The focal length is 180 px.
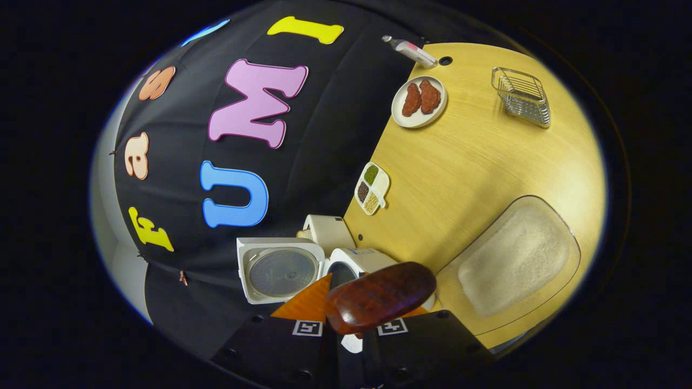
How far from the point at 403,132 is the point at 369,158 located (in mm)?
258

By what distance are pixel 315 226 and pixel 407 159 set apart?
401 mm

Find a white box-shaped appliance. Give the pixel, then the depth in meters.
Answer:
[327,229], 0.624 meters

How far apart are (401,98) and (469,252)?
0.542 metres

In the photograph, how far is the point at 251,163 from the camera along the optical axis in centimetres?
58.4

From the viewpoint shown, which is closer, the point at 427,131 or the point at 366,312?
the point at 366,312

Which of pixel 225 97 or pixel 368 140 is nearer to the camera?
pixel 225 97

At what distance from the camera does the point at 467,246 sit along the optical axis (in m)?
0.276

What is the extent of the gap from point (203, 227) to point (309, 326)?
89.0 centimetres

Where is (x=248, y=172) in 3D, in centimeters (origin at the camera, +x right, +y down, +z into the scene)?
(-38.3, -11.9, 59.6)

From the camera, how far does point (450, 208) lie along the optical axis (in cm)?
33.3

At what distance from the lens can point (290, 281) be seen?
1.376 feet

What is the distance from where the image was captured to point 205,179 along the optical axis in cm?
53.8

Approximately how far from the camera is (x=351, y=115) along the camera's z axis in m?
0.610

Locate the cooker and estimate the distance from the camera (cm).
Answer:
(357, 262), 35.1 cm

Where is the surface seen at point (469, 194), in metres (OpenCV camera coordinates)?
(0.250, -0.010, 0.293)

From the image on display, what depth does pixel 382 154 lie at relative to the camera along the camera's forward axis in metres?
0.578

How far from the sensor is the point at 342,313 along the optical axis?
6.2 centimetres
